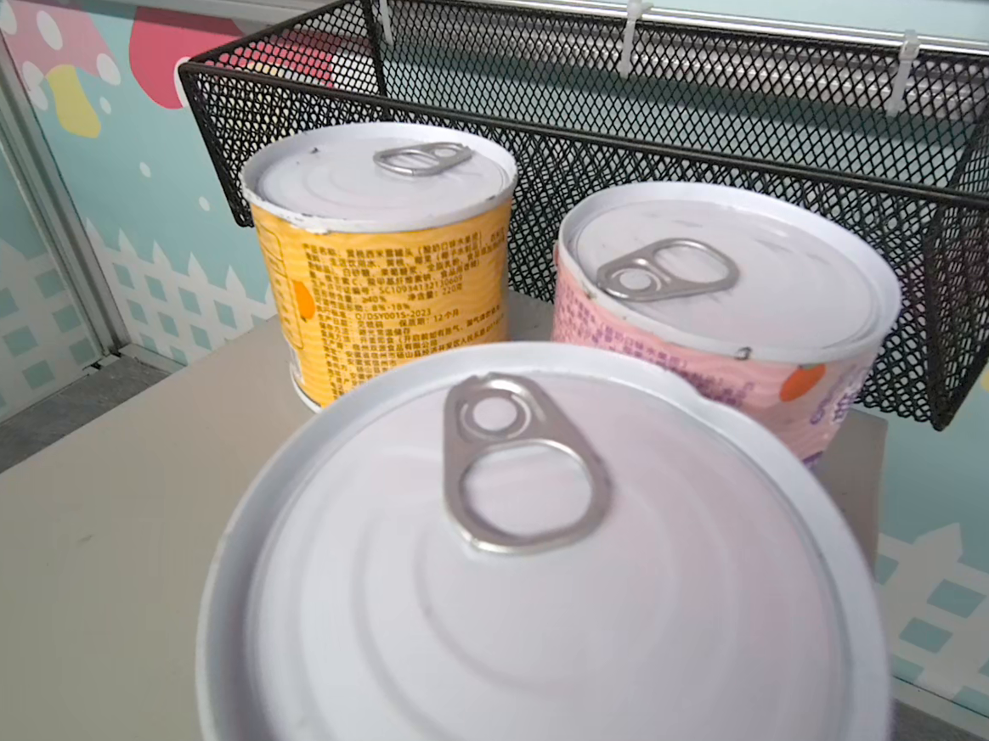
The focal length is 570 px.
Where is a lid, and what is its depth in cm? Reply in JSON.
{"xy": [543, 645], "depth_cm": 6.1}
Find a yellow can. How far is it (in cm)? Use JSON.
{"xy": [379, 203], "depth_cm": 14.8}
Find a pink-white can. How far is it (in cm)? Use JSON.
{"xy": [708, 281], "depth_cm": 12.2}
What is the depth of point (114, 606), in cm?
12.6
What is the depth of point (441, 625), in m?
0.06
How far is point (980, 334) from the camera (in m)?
0.19
